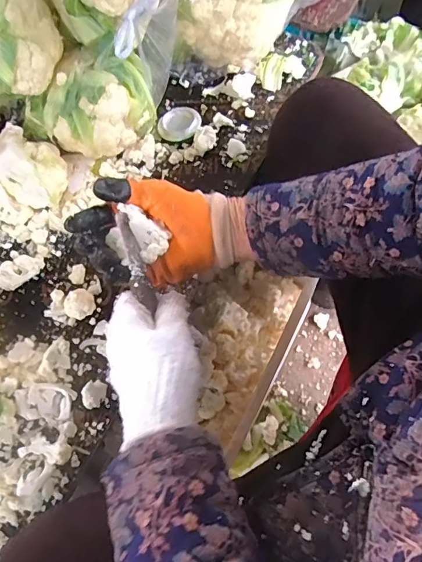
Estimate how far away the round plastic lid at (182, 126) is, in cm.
63.8
